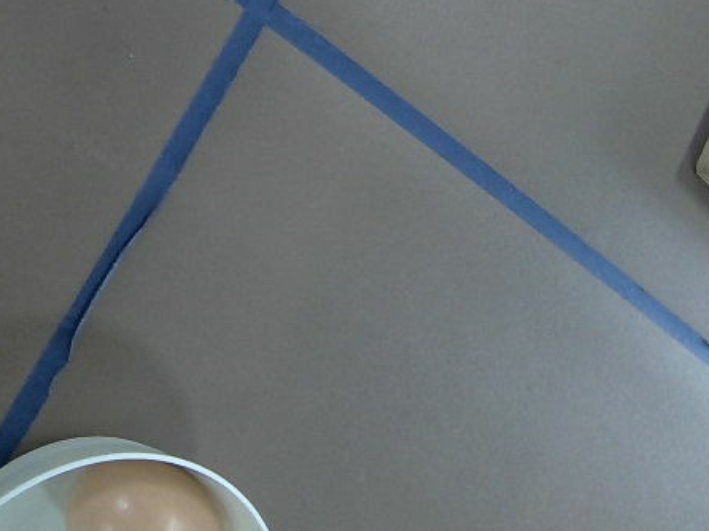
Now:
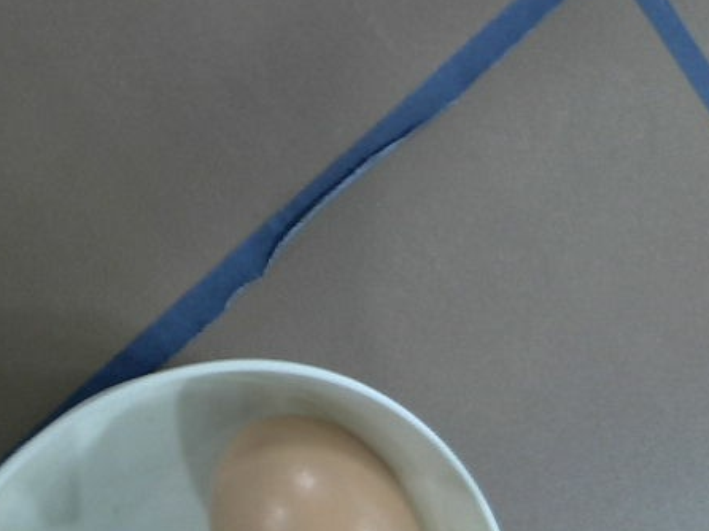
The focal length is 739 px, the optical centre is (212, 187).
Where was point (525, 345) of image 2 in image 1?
[275, 330]
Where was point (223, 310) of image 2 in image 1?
[48, 396]
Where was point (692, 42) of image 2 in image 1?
[349, 61]
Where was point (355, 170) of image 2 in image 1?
[113, 265]
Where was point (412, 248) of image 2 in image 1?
[173, 299]
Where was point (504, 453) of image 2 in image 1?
[280, 405]
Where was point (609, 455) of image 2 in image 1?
[357, 376]
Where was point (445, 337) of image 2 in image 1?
[216, 348]
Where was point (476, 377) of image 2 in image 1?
[245, 365]
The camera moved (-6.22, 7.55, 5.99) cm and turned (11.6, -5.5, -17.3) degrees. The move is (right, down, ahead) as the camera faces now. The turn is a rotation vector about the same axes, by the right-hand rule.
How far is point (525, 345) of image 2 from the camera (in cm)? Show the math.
In image 1: (275, 330)
Lens distortion: small
Corrected for the turn = (275, 330) rotated by (-11.6, 5.5, 17.3) degrees = (280, 519)
Disparity in x = 280 − 525 = -245 px
Pixels from centre = 280 − 212 = 68 px
Depth = (focal length × move right − pixels from centre × move ahead) ÷ disparity = (739 × (-6.22) − 68 × 5.99) ÷ (-245) = (-4596.58 − 407.32) ÷ (-245) = -5003.9 ÷ (-245) = 20.4 cm
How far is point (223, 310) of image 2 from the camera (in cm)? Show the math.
In image 1: (48, 396)
Lens distortion: small
Corrected for the turn = (48, 396) rotated by (-11.6, 5.5, 17.3) degrees = (31, 508)
Disparity in y = 508 − 310 = 198 px
Pixels from centre = 508 − 187 = 321 px
Depth = (focal length × move down − pixels from centre × move ahead) ÷ disparity = (739 × 7.55 − 321 × 5.99) ÷ 198 = (5579.45 − 1922.79) ÷ 198 = 3656.66 ÷ 198 = 18.5 cm
